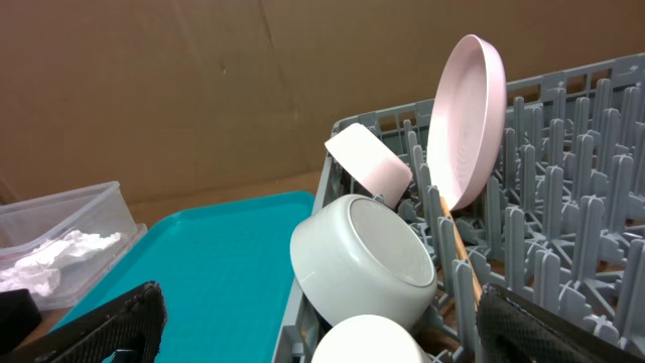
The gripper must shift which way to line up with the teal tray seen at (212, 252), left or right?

Left.

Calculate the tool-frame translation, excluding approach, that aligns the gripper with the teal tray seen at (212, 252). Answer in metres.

Left 0.160 metres / down 0.225 metres.

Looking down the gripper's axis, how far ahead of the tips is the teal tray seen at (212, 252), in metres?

Around 0.320 metres.

